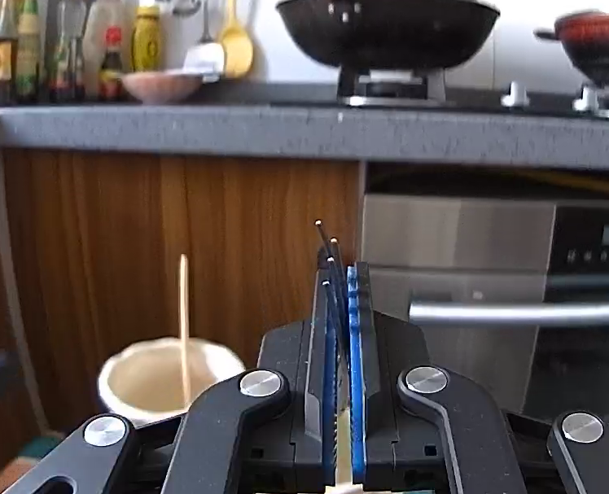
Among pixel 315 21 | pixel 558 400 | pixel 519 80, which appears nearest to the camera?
pixel 558 400

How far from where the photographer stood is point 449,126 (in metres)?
0.44

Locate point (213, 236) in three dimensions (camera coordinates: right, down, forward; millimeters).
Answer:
(-98, -10, 540)

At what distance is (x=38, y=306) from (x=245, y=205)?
0.35 meters

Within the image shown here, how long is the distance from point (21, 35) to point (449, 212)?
2.858ft

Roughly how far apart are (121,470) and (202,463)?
1.3cm

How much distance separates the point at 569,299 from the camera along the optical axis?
1.612 ft

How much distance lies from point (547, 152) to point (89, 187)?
1.645 ft

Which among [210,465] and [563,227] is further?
[563,227]

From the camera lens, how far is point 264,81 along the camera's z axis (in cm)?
103.3

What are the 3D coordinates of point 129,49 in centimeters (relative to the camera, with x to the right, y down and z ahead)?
(-38.6, -41.0, 97.2)

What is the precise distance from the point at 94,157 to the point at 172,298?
0.611ft

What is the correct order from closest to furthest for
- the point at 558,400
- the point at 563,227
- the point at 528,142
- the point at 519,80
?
1. the point at 528,142
2. the point at 563,227
3. the point at 558,400
4. the point at 519,80

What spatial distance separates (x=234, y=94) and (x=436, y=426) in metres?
1.03

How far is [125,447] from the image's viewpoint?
72mm

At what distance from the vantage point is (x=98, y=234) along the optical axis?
570mm

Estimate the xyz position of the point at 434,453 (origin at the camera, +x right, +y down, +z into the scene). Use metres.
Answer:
(0.020, 0.034, 0.075)

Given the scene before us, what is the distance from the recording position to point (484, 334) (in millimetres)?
519

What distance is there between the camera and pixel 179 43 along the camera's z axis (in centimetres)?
102.1

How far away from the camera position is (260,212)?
20.57 inches

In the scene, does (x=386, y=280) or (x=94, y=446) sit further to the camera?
(x=386, y=280)

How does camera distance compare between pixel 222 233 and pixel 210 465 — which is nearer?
pixel 210 465

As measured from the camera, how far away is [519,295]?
1.639 ft
